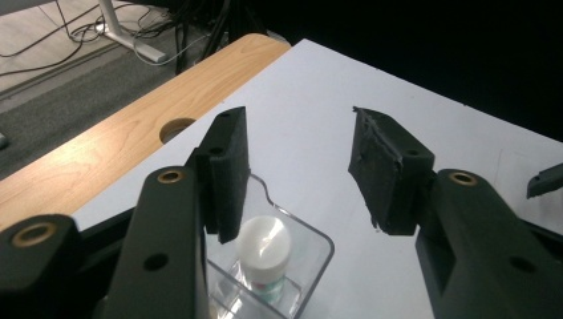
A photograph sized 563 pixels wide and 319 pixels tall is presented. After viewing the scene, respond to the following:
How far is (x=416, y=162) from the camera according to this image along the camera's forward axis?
0.083 meters

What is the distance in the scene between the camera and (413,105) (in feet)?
1.222

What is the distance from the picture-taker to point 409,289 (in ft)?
0.724

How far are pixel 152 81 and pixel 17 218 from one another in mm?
1269

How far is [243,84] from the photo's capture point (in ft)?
1.317

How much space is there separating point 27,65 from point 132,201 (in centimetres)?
162.5

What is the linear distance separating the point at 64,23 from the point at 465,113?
6.730 ft

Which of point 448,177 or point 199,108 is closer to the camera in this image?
point 448,177

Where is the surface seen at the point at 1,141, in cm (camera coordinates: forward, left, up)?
(103.1, 100.7, 6.5)

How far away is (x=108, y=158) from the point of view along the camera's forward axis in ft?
0.981

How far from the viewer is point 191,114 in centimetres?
35.3

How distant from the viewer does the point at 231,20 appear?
1347 millimetres

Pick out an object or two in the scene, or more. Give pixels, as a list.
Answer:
- white cap [264,246]
- clear plastic holder [312,242]

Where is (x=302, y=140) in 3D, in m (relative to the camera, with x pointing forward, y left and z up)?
(0.314, -0.022, 0.021)

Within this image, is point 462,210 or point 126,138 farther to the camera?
point 126,138

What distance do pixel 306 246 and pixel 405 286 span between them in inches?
4.62

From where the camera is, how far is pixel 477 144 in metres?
0.336

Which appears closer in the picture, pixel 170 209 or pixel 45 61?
pixel 170 209
